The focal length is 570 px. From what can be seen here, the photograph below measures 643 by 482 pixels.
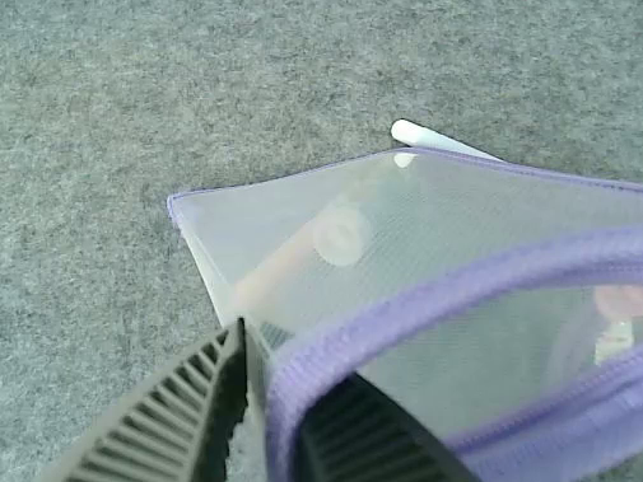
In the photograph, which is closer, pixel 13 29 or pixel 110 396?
pixel 110 396

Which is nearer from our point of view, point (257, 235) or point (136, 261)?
point (257, 235)

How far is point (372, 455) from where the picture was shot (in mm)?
91

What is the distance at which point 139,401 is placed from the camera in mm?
100

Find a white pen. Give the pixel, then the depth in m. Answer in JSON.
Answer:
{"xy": [429, 136], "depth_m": 0.307}

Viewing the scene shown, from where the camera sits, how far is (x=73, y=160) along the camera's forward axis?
31.6 cm

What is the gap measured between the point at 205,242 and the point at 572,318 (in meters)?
0.171

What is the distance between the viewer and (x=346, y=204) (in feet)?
0.908

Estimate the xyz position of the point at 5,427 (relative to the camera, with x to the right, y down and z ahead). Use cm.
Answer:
(-15.4, 9.1, 27.4)

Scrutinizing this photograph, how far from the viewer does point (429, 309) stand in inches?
4.13

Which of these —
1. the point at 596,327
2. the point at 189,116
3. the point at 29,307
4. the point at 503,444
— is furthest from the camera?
the point at 189,116

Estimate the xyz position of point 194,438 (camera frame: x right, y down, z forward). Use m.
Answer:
(-0.021, 0.032, 0.092)

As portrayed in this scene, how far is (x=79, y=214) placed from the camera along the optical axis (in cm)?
30.6

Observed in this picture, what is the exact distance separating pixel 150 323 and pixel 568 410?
0.210 meters

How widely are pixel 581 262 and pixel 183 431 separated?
0.253 ft

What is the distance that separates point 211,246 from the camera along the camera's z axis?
0.874 ft

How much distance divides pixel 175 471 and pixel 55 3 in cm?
35.0

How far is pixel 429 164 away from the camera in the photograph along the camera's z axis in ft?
0.959
